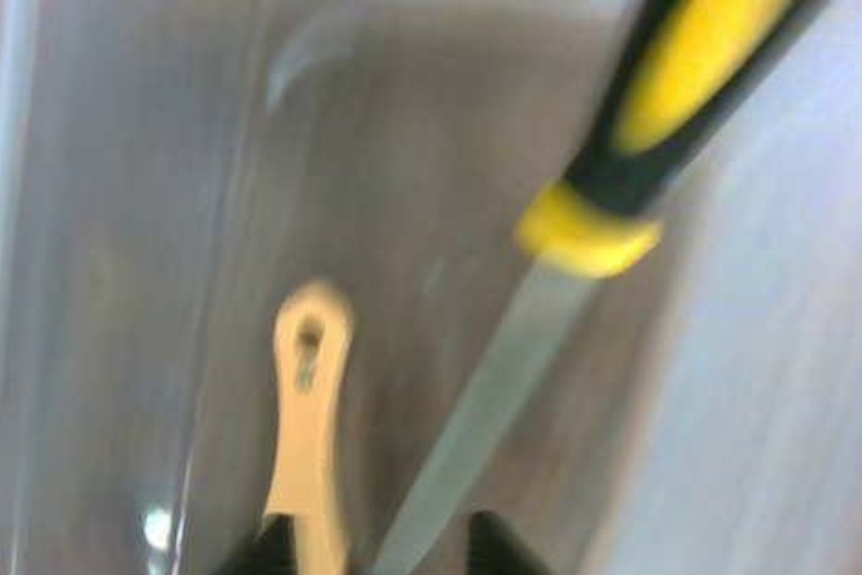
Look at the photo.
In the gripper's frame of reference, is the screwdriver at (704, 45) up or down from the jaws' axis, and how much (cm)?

up by 7.2 cm

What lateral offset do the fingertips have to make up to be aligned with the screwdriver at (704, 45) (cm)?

right by 5.6 cm

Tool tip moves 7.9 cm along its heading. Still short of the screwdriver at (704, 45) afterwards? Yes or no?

no

